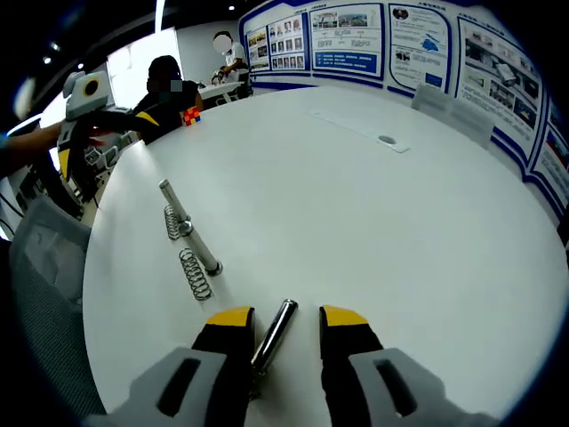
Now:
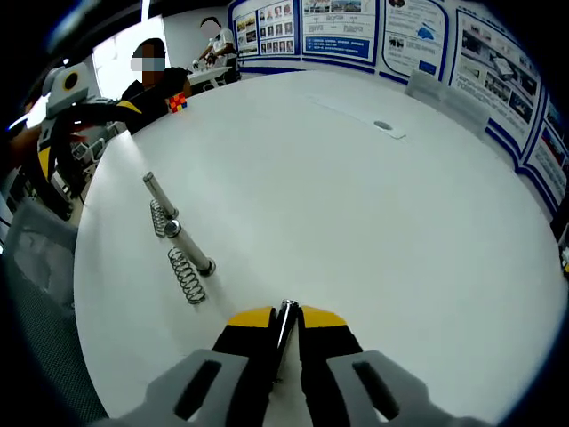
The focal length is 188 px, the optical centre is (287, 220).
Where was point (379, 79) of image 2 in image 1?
[387, 94]
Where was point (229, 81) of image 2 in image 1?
[242, 96]
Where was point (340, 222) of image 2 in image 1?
[341, 230]
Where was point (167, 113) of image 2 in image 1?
[181, 126]
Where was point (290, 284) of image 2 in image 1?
[294, 283]
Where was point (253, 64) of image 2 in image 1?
[265, 79]
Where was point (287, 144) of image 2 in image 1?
[295, 158]
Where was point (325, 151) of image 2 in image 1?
[330, 165]
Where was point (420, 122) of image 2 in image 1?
[425, 135]
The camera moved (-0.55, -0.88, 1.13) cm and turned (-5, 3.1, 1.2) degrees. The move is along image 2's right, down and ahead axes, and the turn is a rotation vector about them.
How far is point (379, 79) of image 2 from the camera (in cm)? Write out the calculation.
Same point in image 1: (387, 94)
Lens distortion: too large to triangulate
Estimated depth: about 144.3 cm
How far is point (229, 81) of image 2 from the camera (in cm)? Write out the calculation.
Same point in image 1: (242, 96)
Lens distortion: too large to triangulate
Estimated depth: about 180.4 cm
